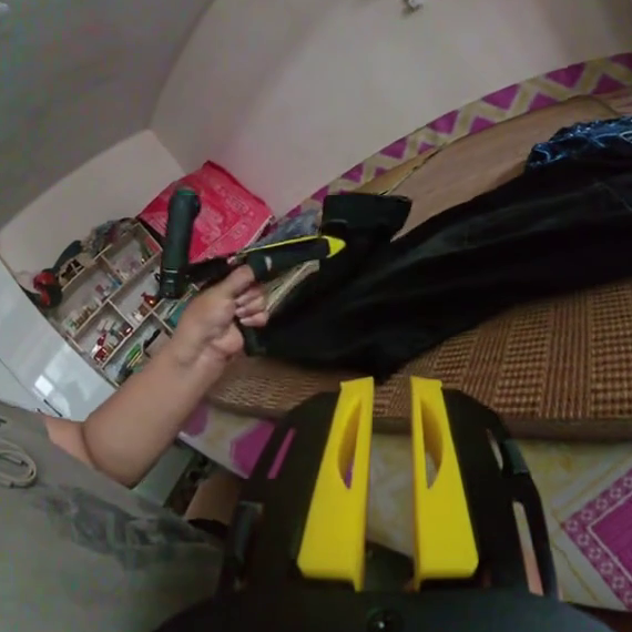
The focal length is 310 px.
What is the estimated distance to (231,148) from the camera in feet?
10.832

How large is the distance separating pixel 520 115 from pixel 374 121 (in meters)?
1.142

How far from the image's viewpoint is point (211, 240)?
3362 millimetres

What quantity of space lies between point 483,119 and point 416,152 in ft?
1.989

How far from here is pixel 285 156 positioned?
10.021 ft

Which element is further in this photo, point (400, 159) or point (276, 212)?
point (276, 212)

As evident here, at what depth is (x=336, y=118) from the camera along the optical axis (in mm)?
2513

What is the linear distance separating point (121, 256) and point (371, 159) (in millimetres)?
2773

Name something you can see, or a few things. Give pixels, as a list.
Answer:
- jeans [568,228]

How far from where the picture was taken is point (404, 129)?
226.7 cm

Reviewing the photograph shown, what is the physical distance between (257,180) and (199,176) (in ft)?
2.313

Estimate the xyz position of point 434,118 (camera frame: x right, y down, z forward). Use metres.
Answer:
(0.789, -1.552, 2.072)

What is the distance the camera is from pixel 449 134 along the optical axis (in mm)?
2075

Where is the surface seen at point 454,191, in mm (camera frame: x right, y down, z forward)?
(428, -430, 940)

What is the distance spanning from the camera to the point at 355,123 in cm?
246.2

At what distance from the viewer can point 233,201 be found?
3.527 meters
